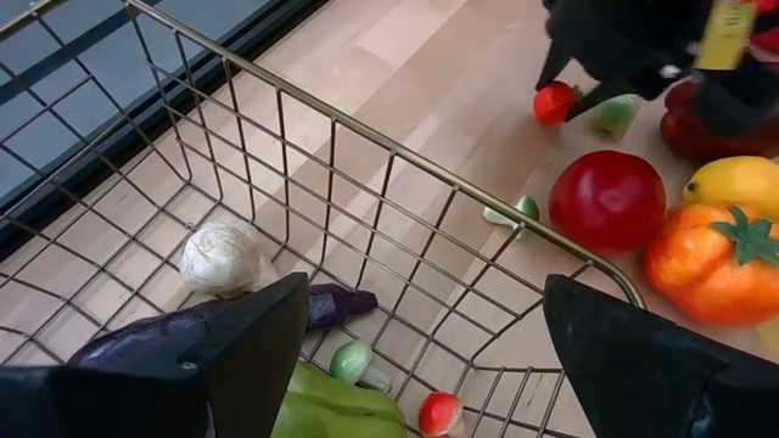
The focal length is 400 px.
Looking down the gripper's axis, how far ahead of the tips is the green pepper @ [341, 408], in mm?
50 mm forward.
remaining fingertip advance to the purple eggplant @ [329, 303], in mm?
Estimated 101 mm.
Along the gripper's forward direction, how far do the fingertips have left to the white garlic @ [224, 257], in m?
I'd say 0.101 m.
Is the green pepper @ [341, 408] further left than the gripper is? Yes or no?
Yes
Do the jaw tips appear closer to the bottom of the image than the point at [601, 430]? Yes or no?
No.
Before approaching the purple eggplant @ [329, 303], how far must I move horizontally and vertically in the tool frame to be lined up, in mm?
It's 47 mm left and 66 mm down in the gripper's frame.
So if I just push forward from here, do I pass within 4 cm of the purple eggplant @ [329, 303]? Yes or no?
No
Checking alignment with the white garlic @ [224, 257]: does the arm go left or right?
Left for the white garlic @ [224, 257].
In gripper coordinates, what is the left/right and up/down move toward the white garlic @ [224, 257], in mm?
Aligning the claw with the white garlic @ [224, 257] in the tool frame takes 104 mm left and 37 mm down.
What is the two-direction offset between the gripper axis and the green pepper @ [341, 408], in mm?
Aligning the claw with the green pepper @ [341, 408] in the gripper's frame takes 35 mm left and 92 mm down.
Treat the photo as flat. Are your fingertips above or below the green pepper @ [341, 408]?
The fingertips appear above the green pepper @ [341, 408] in the photo.
